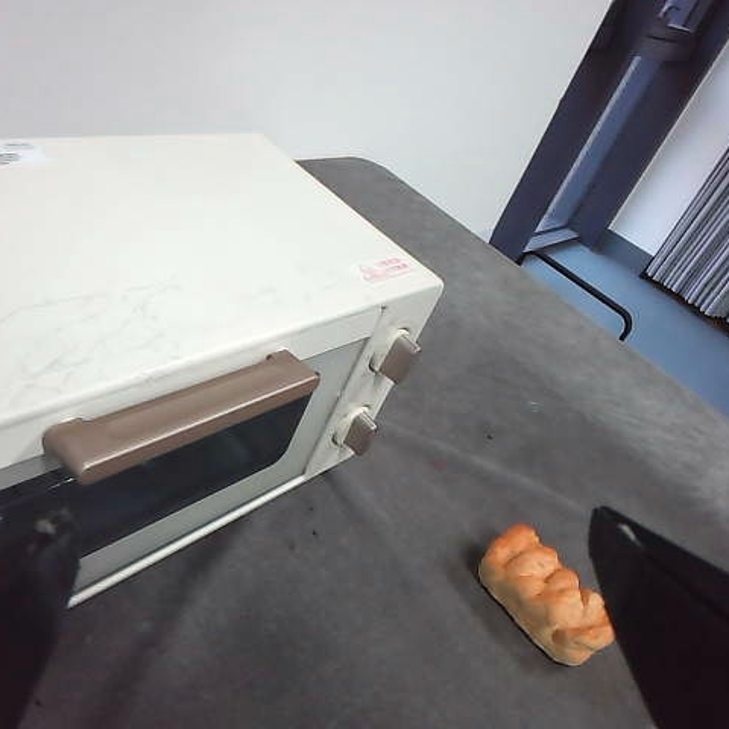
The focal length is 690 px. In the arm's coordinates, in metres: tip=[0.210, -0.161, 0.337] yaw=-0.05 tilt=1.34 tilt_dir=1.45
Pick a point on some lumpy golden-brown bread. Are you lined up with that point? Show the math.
Lumpy golden-brown bread: pixel (544, 593)
Where the gripper would land, going straight down: below the image
Offset right in the image ≈ 0.231 m
Offset up in the image ≈ 0.237 m
Image right, in the arm's axes = (cos(yaw), sin(yaw)) = (cos(-0.05), sin(-0.05)) = (0.999, -0.050)
Image up, in the arm's axes = (-sin(yaw), cos(yaw)) = (0.050, 0.999)
Move = offset right · image right + offset up · image up = 0.231 · (0.999, -0.050) + 0.237 · (0.050, 0.999) = (0.243, 0.225) m
Target = tip + move = (0.210, -0.161) + (0.243, 0.225) = (0.453, 0.064) m
Length of the move = √(0.243² + 0.225²) = 0.331 m
Lined up (within 0.02 m)? 0.331 ≥ 0.02, so no
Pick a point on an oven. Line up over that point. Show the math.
Oven: pixel (114, 290)
Where the gripper would land, going straight down: below the image
Offset right in the image ≈ -0.087 m
Offset up in the image ≈ 0.212 m
Image right, in the arm's axes = (cos(yaw), sin(yaw)) = (cos(-0.05), sin(-0.05)) = (0.999, -0.050)
Image up, in the arm's axes = (-sin(yaw), cos(yaw)) = (0.050, 0.999)
Move = offset right · image right + offset up · image up = -0.087 · (0.999, -0.050) + 0.212 · (0.050, 0.999) = (-0.076, 0.216) m
Target = tip + move = (0.210, -0.161) + (-0.076, 0.216) = (0.134, 0.055) m
Length of the move = √((-0.076)² + 0.216²) = 0.229 m
Lined up before moving (within 0.02 m)? 0.229 ≥ 0.02, so no
